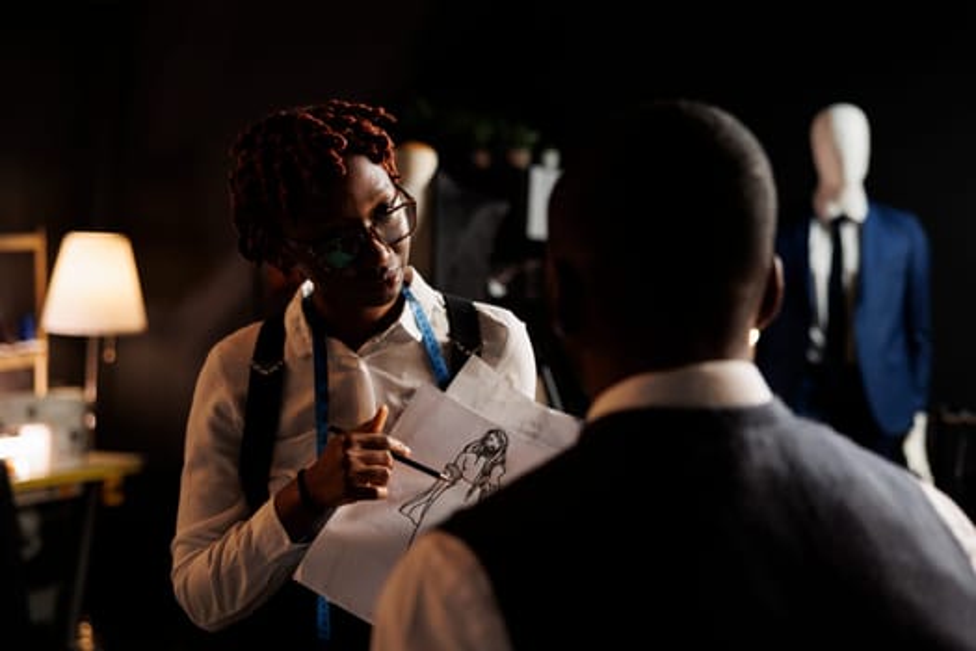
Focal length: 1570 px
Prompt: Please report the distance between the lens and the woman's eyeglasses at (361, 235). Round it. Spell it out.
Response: One hundred seventy-five centimetres.

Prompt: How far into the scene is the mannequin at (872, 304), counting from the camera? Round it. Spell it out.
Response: Four hundred twelve centimetres.

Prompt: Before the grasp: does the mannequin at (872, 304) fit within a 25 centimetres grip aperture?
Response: Nope.

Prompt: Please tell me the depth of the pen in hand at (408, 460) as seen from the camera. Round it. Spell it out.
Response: One hundred seventy-one centimetres.

